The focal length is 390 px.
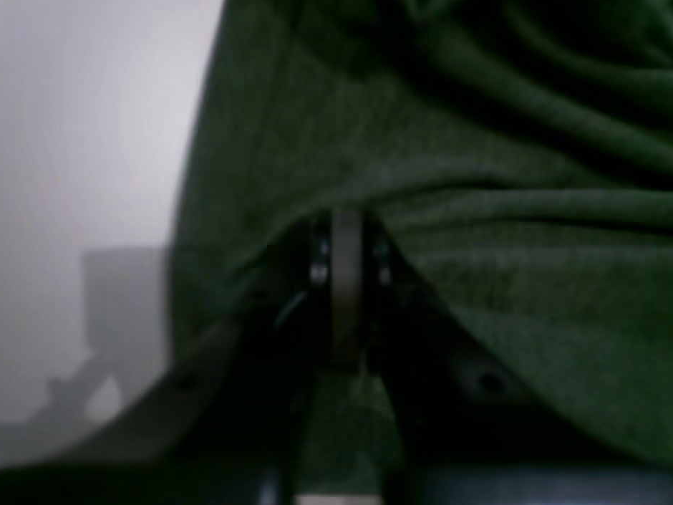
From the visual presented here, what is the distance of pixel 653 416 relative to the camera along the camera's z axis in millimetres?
135

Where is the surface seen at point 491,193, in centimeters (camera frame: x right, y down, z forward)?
(5.3, -2.0, 13.3)

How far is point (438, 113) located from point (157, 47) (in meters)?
0.097

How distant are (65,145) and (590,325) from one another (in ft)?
0.631

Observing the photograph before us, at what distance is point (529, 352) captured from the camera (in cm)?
13.5

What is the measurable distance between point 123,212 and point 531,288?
0.468ft

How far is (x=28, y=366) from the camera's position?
13.6cm

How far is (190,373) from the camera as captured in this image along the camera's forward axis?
6.4cm

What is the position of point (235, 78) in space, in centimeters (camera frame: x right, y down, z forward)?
(-3.4, -5.8, 13.1)

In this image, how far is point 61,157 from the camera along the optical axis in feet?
0.429

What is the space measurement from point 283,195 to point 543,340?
10.5 centimetres

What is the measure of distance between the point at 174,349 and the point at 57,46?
0.108 meters

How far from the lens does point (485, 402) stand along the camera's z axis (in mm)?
57

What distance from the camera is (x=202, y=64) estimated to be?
0.425 feet

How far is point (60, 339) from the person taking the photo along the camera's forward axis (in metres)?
0.136

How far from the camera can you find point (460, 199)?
0.132 m

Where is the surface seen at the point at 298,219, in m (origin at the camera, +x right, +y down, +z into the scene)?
(-0.012, -0.011, 0.128)

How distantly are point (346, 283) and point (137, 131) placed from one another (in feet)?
0.295
